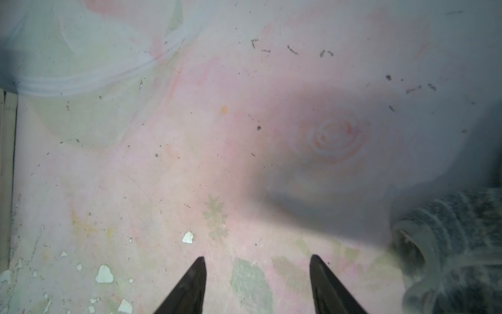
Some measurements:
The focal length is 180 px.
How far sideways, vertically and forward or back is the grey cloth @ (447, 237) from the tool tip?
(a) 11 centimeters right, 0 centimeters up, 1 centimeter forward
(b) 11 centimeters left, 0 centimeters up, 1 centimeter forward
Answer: (a) 11 centimeters right, 0 centimeters up, 1 centimeter forward
